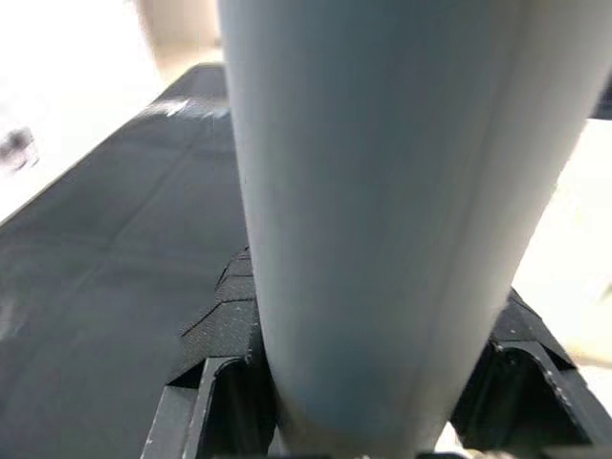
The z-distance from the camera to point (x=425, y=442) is 6.7 cm.
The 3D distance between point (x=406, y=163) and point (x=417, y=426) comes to 4.5 cm.
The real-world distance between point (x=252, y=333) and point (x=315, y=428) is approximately 1.9 cm.
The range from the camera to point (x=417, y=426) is 6.2 cm.
